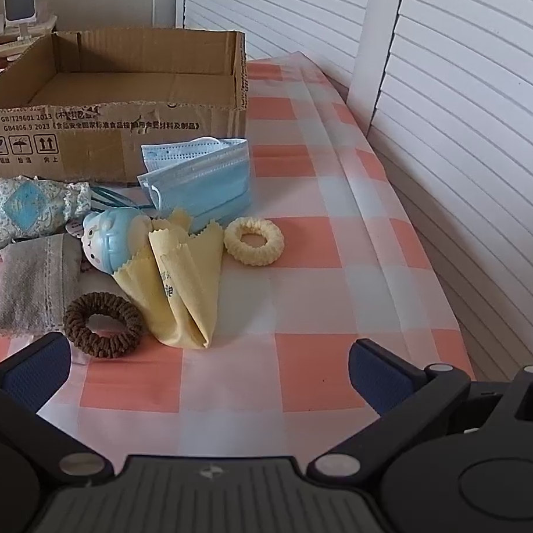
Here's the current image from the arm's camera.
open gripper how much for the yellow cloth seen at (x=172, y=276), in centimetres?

Looks like 6.8 centimetres.

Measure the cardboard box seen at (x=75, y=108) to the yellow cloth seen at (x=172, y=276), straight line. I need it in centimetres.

Best guess: 16.3 centimetres.

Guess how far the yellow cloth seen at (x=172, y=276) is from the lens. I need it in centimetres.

I'd say 25.3 centimetres.

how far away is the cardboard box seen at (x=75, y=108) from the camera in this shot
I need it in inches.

Close to 12.5 inches.

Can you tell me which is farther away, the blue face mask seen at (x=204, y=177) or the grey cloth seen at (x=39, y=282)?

My answer is the blue face mask.

